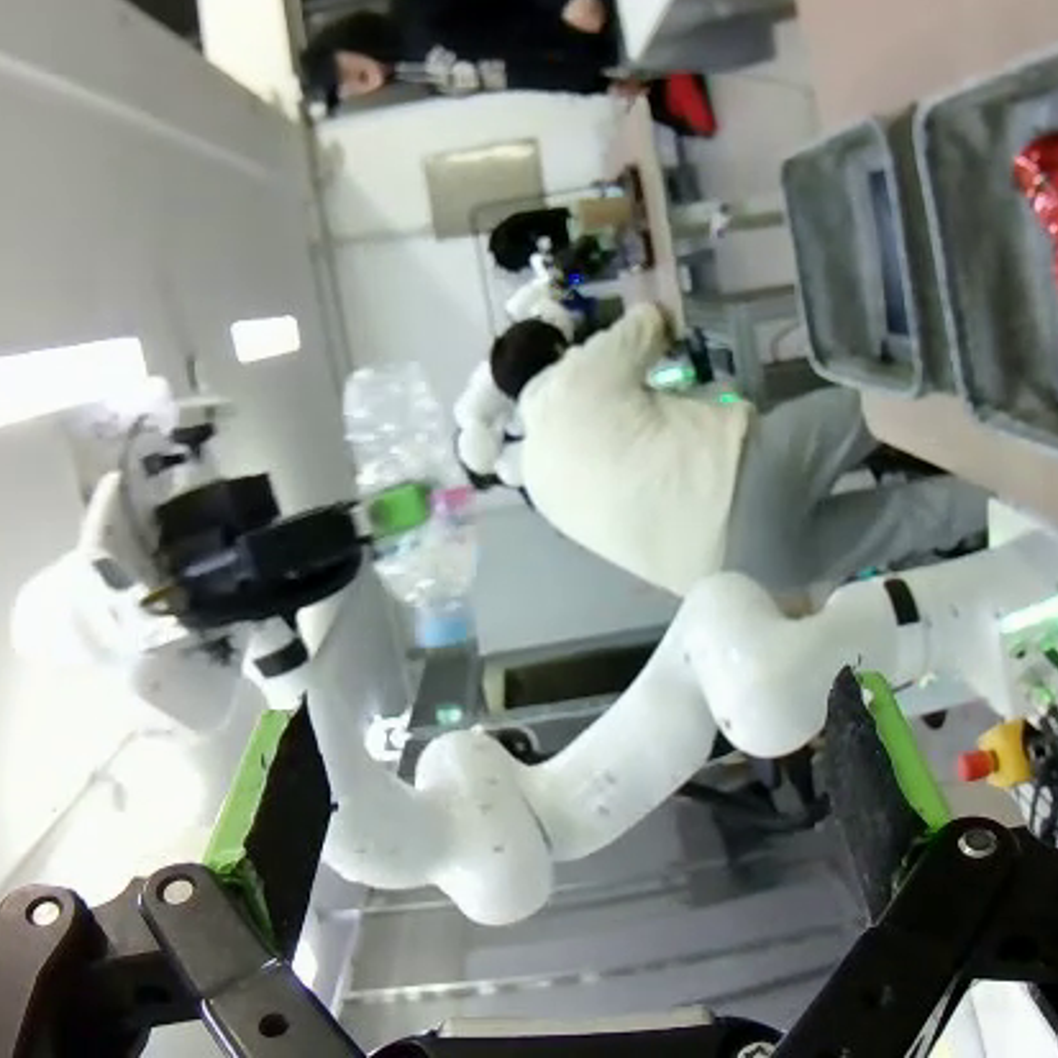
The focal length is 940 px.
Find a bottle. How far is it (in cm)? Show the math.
Pixel: (398, 429)
Edge pixels: (366, 515), (469, 492)
Span in pixels = sqrt((469 - 366)^2 + (515 - 492)^2) = 106 px
Physical span ≈ 6.0 cm
Depth = focal length * physical span / span in pixels = 940 * 6.0 / 106 = 53.2 cm
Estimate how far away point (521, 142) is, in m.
6.085
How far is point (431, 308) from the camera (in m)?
6.177
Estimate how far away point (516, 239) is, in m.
5.930
